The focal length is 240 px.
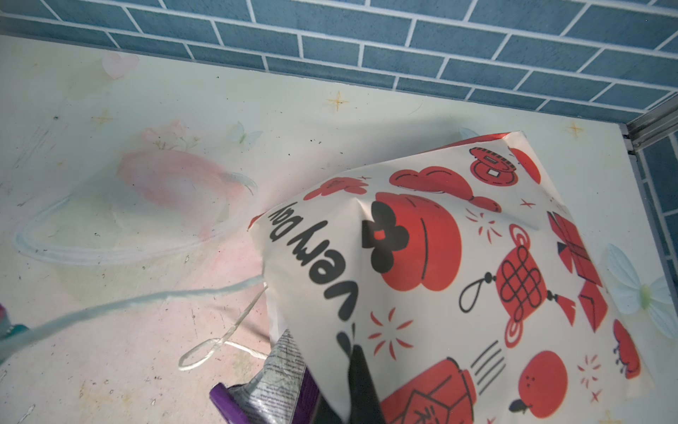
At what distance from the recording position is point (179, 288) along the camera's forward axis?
0.269 metres

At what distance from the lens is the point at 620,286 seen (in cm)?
31.0

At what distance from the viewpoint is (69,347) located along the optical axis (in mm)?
244

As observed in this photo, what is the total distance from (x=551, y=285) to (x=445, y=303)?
89 mm

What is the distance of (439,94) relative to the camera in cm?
40.4

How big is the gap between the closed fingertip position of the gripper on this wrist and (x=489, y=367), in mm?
79

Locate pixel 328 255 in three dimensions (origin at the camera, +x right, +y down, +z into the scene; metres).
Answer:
(-0.006, 0.013, 0.095)

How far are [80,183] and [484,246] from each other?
17.39 inches

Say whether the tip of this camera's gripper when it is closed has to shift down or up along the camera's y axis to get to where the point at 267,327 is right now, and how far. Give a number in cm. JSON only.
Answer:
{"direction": "down", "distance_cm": 5.8}

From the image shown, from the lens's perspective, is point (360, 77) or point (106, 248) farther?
point (360, 77)

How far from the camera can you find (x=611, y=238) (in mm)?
330

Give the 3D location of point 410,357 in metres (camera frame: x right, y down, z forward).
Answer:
(0.029, 0.056, 0.106)

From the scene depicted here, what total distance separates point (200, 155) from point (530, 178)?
0.376 metres

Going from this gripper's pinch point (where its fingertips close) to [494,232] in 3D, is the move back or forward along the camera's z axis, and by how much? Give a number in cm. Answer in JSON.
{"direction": "forward", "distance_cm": 4.6}

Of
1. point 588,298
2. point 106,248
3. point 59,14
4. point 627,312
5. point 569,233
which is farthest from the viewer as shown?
point 59,14

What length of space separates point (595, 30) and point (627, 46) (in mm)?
58

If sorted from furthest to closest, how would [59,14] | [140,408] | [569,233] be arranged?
[59,14]
[140,408]
[569,233]

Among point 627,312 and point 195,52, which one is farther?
point 195,52

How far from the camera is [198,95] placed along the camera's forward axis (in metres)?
0.349

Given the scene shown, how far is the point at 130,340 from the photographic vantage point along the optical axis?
249 millimetres

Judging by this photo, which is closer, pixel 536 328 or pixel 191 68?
pixel 536 328

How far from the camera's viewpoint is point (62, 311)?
0.829 feet

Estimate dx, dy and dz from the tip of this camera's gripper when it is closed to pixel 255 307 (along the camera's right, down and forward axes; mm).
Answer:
(-100, 39, 175)

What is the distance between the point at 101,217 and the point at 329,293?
1.150 ft

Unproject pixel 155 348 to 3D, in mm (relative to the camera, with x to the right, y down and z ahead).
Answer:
(-199, 124, 249)

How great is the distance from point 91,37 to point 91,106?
14.3cm

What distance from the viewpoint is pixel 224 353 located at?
0.253 metres
